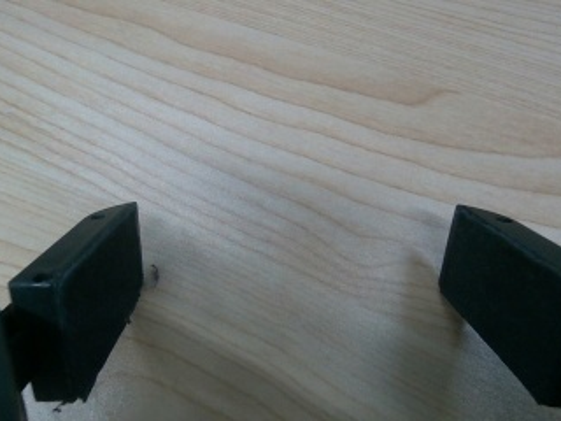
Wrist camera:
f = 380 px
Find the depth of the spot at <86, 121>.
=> About 124 mm.
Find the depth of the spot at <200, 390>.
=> About 90 mm from the camera.
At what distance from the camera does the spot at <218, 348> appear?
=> About 95 mm from the camera.
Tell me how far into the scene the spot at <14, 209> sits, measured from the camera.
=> 108 mm or so.
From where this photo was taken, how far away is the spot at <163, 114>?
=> It's about 127 mm away.
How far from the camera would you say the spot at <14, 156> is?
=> Approximately 116 mm.
